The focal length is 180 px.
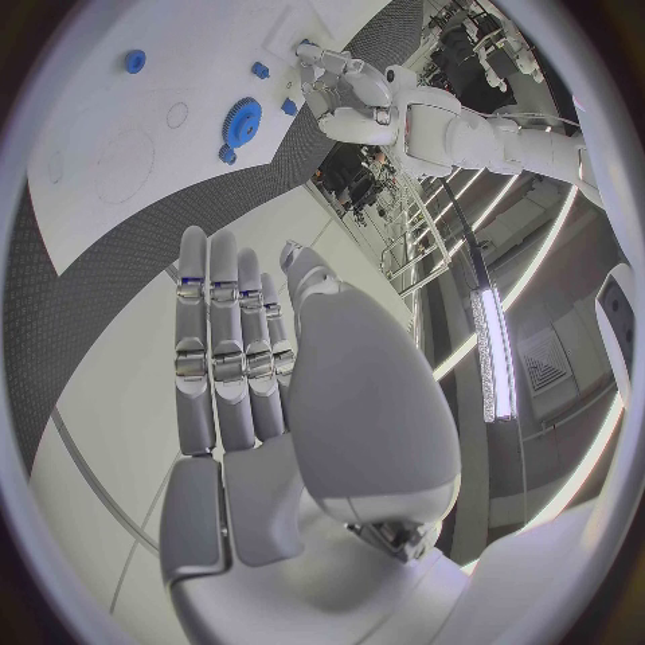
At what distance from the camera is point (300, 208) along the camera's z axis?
44.82 inches

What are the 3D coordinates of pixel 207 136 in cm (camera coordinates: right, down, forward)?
(-11.5, -16.0, 13.5)

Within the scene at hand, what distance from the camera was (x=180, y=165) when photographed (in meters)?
0.13

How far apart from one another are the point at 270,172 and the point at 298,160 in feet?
0.41

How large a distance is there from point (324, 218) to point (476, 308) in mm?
1038

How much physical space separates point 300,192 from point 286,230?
0.25 m

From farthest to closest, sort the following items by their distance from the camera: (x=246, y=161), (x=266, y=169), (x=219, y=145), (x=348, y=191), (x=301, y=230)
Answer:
(x=348, y=191)
(x=301, y=230)
(x=266, y=169)
(x=246, y=161)
(x=219, y=145)

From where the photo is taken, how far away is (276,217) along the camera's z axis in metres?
1.07

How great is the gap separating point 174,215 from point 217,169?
2.95 inches

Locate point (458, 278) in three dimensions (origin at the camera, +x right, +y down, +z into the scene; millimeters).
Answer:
(2677, -659, 2750)

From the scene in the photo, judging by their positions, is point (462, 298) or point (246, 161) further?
point (462, 298)

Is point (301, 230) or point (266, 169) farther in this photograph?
point (301, 230)

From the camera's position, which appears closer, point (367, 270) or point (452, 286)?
point (367, 270)

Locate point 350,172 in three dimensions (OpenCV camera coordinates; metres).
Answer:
(0.344, -1.193, 1.560)

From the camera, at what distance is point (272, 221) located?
41.88 inches

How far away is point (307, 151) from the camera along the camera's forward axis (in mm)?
404

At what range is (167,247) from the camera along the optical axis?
8.18 inches

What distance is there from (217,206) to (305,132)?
0.23 m

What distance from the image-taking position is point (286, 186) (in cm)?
49.5

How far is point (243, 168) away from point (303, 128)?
15.6 centimetres

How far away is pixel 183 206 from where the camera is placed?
18.4 centimetres

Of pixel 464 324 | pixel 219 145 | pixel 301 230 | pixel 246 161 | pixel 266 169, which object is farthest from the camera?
pixel 464 324

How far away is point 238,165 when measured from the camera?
227 mm
